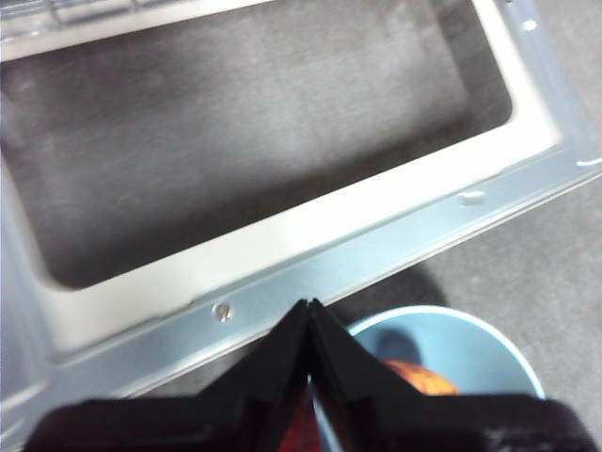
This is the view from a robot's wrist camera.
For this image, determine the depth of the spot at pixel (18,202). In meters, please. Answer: 0.182 m
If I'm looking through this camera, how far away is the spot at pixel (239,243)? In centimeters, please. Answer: 17.0 cm
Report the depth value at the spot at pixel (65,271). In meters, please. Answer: 0.188 m
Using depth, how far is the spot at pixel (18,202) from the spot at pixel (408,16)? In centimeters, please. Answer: 22.4 cm
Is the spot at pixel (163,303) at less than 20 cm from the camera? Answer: yes
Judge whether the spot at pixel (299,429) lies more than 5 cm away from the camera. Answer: yes
